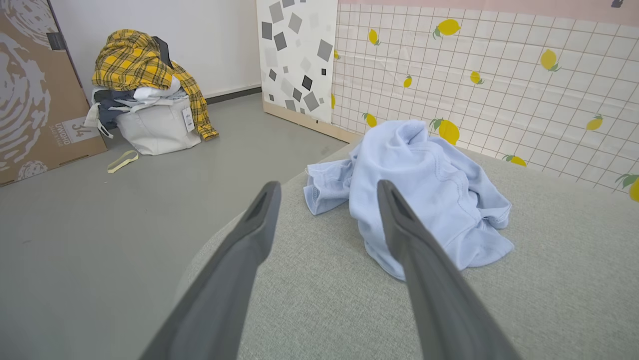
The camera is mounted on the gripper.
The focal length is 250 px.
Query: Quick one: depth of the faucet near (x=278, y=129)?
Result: No faucet in view, so I can't say.
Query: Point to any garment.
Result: (x=425, y=190)
